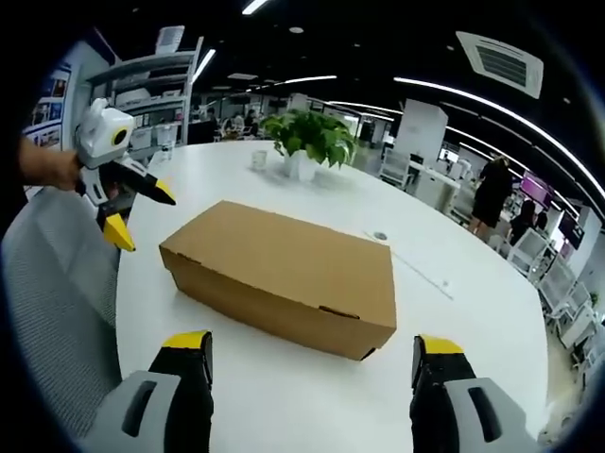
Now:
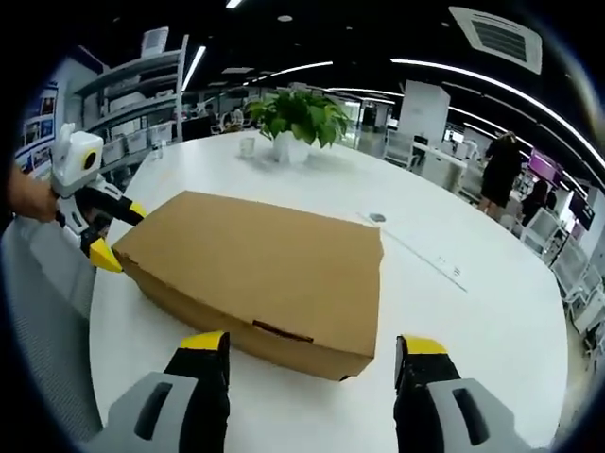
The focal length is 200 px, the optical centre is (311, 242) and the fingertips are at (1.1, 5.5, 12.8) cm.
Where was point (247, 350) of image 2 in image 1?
[279, 334]
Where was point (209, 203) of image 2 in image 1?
[240, 212]
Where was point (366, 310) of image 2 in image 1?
[387, 301]
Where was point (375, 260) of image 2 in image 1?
[387, 267]
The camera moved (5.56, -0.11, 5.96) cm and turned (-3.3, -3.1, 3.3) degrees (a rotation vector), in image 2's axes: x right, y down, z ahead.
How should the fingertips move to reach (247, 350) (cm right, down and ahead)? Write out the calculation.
Same point in image 1: (279, 334)
Lens distortion: too large to triangulate
Estimated depth ~ 16.9 cm
Right of the camera ~ -6.3 cm
Down from the camera ~ 10.7 cm
Offset = (right, down, depth) - fingertips = (-6.3, 10.7, 16.9) - (1.1, 5.5, 12.8) = (-7.4, 5.2, 4.1) cm
If I closed now, would that point be between the fingertips? no
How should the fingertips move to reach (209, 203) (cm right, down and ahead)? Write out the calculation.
Same point in image 1: (240, 212)
Lens distortion: too large to triangulate
Estimated depth ~ 23.7 cm
Right of the camera ~ -13.5 cm
Down from the camera ~ -5.2 cm
Offset = (right, down, depth) - fingertips = (-13.5, -5.2, 23.7) - (1.1, 5.5, 12.8) = (-14.6, -10.7, 10.9) cm
If I closed now, would that point be between the fingertips? no
